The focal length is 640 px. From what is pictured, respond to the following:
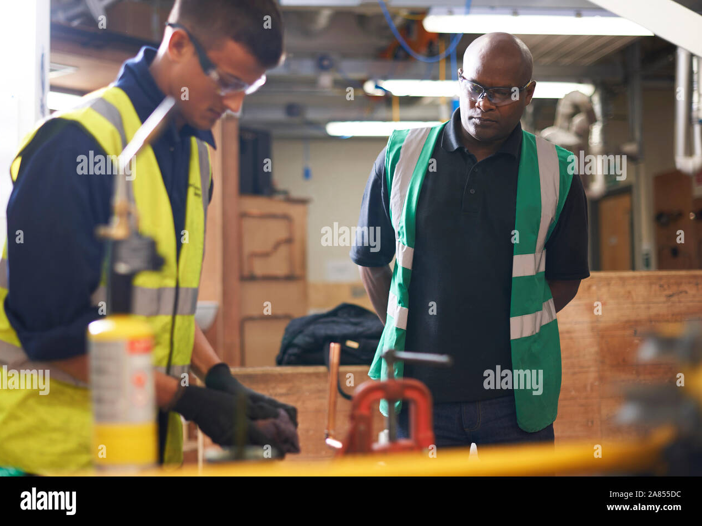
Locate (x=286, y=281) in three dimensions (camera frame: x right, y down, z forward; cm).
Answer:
(-63, 19, 622)

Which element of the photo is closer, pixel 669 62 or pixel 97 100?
pixel 97 100

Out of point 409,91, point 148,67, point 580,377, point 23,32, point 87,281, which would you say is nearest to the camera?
point 87,281

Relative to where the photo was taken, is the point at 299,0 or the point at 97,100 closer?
the point at 97,100

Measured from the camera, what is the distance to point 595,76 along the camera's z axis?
6825 millimetres

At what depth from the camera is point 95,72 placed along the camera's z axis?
448 centimetres

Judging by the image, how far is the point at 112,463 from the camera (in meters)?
0.80

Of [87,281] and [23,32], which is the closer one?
[87,281]

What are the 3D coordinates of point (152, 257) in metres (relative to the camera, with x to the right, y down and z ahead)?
(-0.26, -0.01, 0.83)

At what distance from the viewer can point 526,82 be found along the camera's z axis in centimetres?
181

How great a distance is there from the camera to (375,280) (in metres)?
2.04

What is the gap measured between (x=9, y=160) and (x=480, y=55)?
1617 mm

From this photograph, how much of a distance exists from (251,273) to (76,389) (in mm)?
4754

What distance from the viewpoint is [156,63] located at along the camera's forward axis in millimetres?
1325

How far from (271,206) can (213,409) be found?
200 inches

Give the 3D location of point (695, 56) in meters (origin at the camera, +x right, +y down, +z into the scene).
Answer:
(2.43, -1.46, 4.50)

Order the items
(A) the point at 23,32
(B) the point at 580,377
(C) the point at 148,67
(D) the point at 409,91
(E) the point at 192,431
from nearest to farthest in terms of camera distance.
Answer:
(C) the point at 148,67 < (A) the point at 23,32 < (B) the point at 580,377 < (E) the point at 192,431 < (D) the point at 409,91

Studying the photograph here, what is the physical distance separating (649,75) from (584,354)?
5.59m

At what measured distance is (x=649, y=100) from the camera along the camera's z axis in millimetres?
8674

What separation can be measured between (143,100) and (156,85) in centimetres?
5

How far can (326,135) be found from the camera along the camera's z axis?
33.8ft

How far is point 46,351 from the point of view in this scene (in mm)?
1043

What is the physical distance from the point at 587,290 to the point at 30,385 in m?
2.83
